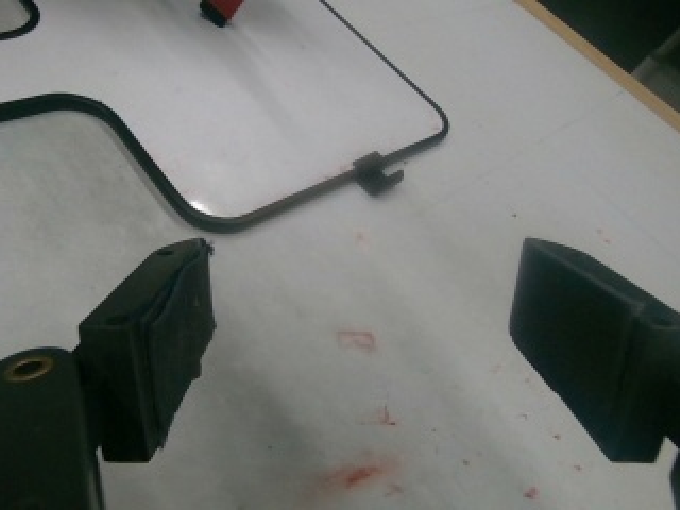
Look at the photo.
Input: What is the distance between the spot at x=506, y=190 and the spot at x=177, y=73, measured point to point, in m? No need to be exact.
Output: 0.17
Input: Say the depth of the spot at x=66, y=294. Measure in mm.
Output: 138
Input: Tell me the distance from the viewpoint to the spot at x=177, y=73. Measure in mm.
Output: 206
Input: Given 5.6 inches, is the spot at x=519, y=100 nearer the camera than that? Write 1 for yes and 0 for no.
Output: 0
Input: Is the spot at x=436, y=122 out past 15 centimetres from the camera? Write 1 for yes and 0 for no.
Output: 1
